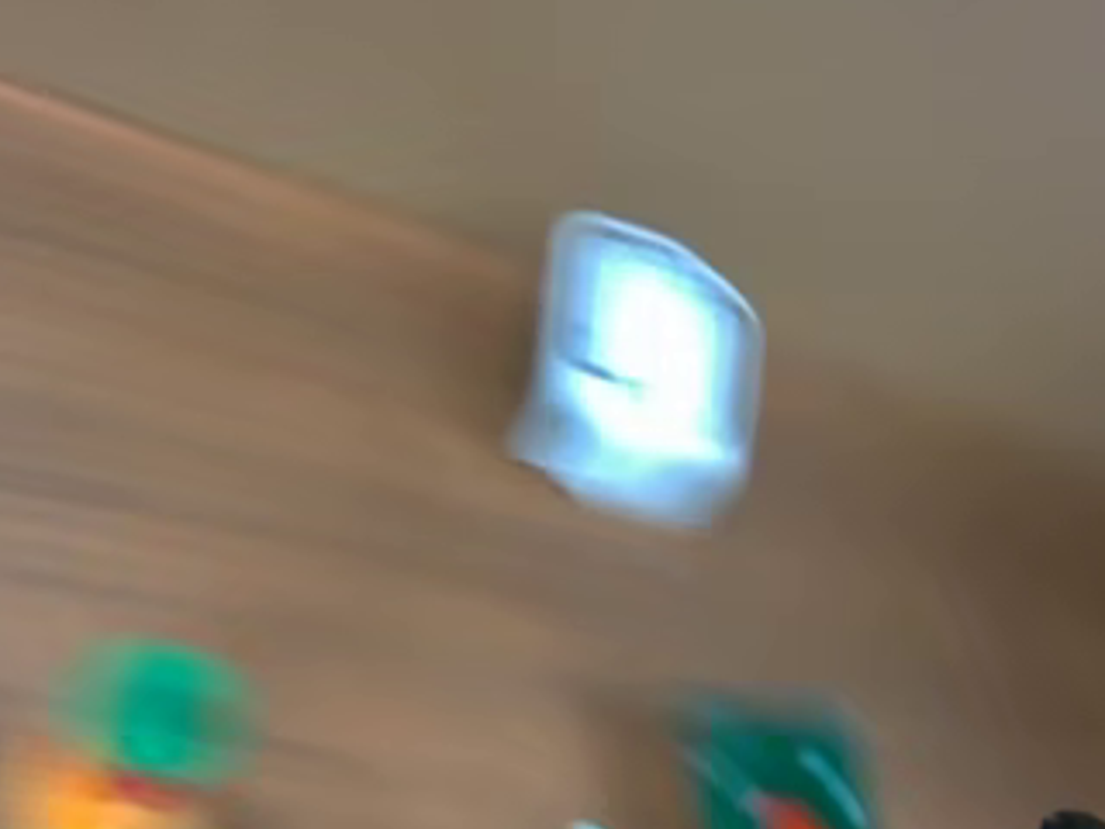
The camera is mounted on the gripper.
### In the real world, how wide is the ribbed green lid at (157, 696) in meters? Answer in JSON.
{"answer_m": 0.077}

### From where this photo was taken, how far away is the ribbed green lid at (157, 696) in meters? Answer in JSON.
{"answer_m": 0.483}

